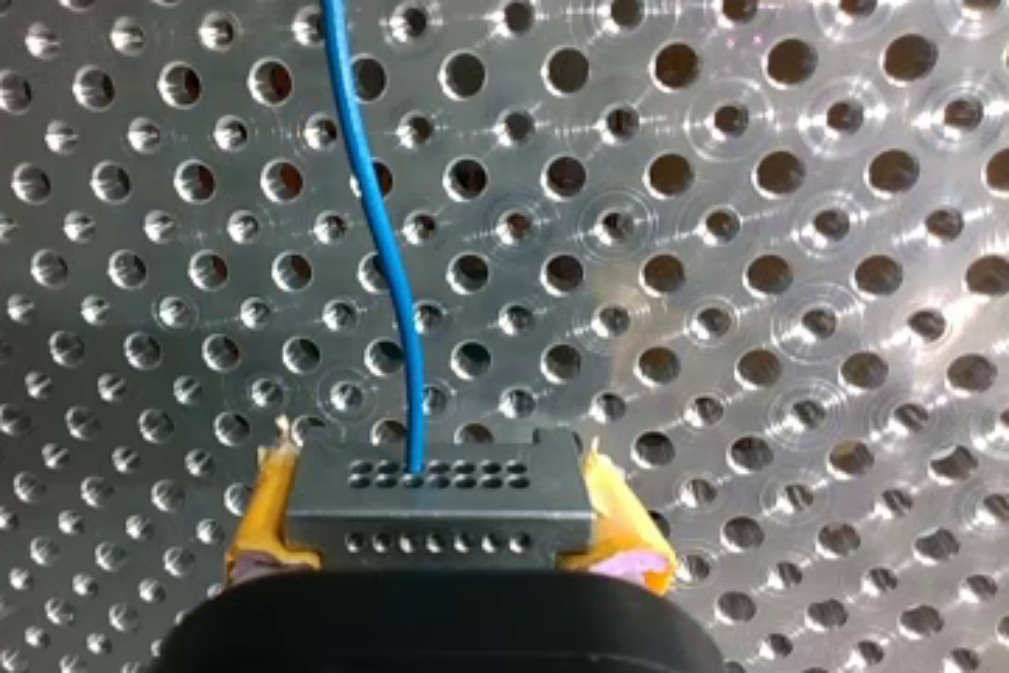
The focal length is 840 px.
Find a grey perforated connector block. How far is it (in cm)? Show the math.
Position in the image: (491, 511)
Edges: (290, 500), (587, 500)
Apparent size = 587 - 290 = 297 px
Physical size ≈ 4.2 cm
Distance from the camera = focal length · physical size / apparent size = 840 · 4.2 / 297 = 11.9 cm
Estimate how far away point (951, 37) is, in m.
0.149
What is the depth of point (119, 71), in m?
0.180
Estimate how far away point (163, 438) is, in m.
0.214
